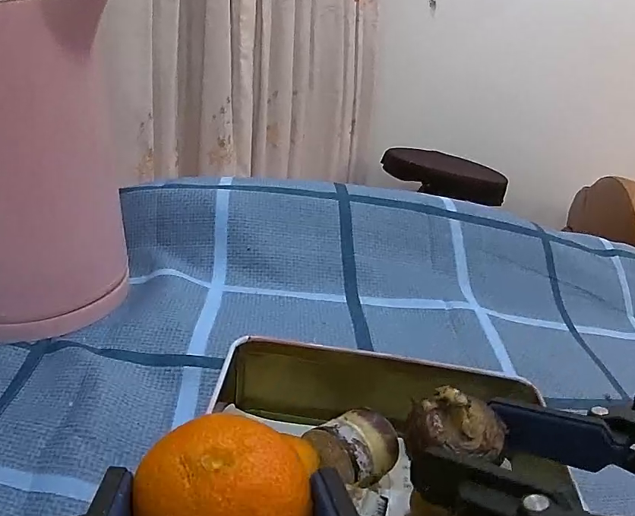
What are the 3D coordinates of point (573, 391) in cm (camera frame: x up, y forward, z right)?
(-8.1, 28.8, 18.7)

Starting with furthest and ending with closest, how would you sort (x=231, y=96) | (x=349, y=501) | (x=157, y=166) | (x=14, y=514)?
(x=231, y=96) → (x=157, y=166) → (x=14, y=514) → (x=349, y=501)

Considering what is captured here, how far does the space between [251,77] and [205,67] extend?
22.7 cm

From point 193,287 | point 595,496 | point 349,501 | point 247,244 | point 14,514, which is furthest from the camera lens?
point 247,244

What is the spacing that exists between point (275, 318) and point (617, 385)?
275 millimetres

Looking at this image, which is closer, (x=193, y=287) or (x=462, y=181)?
(x=193, y=287)

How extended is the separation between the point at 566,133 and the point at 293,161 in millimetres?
1554

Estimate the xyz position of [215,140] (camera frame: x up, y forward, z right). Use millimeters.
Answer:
(363, 1371, -293)

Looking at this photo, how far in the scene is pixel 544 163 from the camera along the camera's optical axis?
237.8 centimetres

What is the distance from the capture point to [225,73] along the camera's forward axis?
4.326ft

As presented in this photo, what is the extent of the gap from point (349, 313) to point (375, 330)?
2.7cm

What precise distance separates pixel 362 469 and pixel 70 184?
0.225 m

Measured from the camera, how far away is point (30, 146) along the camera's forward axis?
22.5 centimetres

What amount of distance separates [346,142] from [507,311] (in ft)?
6.873

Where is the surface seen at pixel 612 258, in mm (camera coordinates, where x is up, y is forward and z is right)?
(20, 445, 329)

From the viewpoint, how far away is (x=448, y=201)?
441mm

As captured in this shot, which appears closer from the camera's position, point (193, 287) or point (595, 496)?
point (595, 496)

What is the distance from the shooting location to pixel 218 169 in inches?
55.26

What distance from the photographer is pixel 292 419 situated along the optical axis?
223 millimetres

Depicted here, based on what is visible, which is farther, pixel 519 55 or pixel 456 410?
pixel 519 55

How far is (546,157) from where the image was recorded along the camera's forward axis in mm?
2370

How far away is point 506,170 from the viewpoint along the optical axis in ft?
8.154

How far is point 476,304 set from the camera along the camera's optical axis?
37.1 cm
